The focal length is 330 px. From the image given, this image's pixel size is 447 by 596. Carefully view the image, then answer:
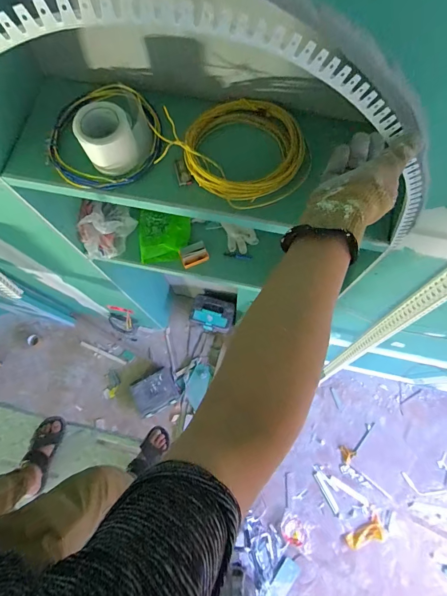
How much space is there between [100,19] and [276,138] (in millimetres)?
588

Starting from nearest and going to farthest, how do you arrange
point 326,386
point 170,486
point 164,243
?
point 170,486, point 164,243, point 326,386

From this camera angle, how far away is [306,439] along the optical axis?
2.344m

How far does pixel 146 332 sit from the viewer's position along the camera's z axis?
255.9 centimetres

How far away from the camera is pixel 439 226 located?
1.931 ft

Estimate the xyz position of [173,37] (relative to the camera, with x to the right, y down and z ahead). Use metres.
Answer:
(-0.106, -0.549, 0.688)

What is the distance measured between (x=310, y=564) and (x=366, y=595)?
0.366m

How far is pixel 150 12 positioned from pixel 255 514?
2.614 meters

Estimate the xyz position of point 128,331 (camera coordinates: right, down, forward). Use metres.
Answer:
(-0.750, 0.264, 2.566)

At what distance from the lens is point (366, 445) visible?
2.358 meters

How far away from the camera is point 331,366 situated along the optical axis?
1.193m

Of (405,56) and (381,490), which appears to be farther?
(381,490)

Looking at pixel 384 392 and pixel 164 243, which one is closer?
pixel 164 243

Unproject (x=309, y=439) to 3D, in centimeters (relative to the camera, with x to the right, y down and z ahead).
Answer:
(62.5, 102.9, 237.1)

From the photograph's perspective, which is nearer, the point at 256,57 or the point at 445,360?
the point at 256,57

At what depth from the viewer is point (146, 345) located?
8.305ft

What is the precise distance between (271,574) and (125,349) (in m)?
1.796

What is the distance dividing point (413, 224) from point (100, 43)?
0.779m

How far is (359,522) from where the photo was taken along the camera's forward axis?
7.165ft

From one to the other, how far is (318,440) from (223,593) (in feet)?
3.551

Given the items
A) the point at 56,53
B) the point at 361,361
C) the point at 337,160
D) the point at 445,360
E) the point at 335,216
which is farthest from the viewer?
the point at 361,361

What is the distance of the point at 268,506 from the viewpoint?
2.240 meters

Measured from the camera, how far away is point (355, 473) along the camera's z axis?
7.577 feet
